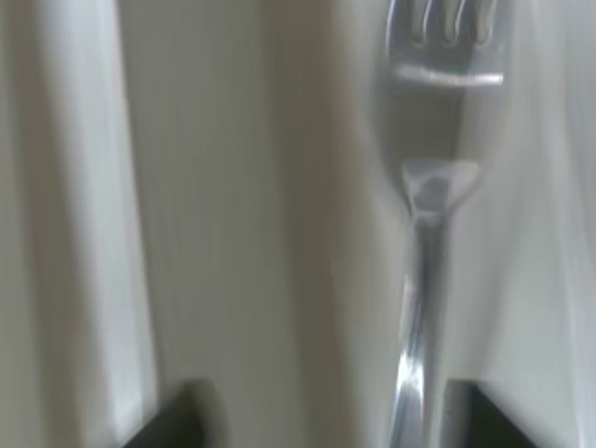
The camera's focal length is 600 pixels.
Sideways distance, fingertips to the metal fork located at <443, 94>? Reply in plain English. -> It comes to 0.030 m to the right.
Determine the axial distance between the fingertips and the metal fork located at <443, 94>. Reply in plain English. -> 0.078 m along the approach axis.
